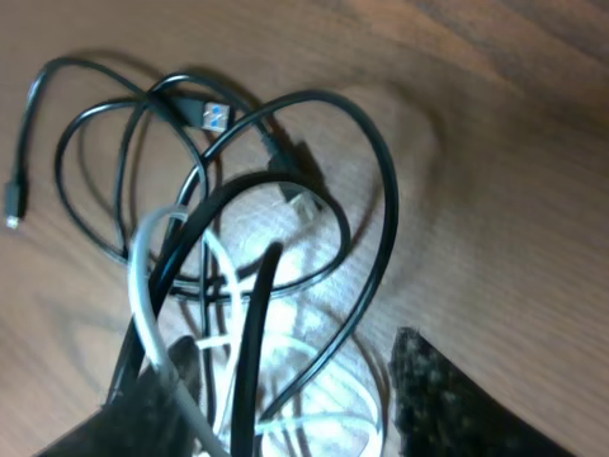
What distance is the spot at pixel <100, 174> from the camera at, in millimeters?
Seen from the camera, the spot at pixel <100, 174> lies at a depth of 220 mm.
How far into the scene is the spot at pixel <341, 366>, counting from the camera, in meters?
From where the picture was taken, the spot at pixel <341, 366> is about 0.195 m away.
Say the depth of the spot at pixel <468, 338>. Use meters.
The z-distance from the camera to the spot at pixel <468, 338> is 0.176 m.
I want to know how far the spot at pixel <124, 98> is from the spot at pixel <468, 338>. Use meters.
A string stretched from the spot at pixel <124, 98> to the spot at pixel <468, 338> would measure 0.198 m.
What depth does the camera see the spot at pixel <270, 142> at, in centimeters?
From the viewpoint of this photo, the spot at pixel <270, 142> is 18.3 cm away.
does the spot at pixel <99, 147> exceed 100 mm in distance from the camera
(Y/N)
Y
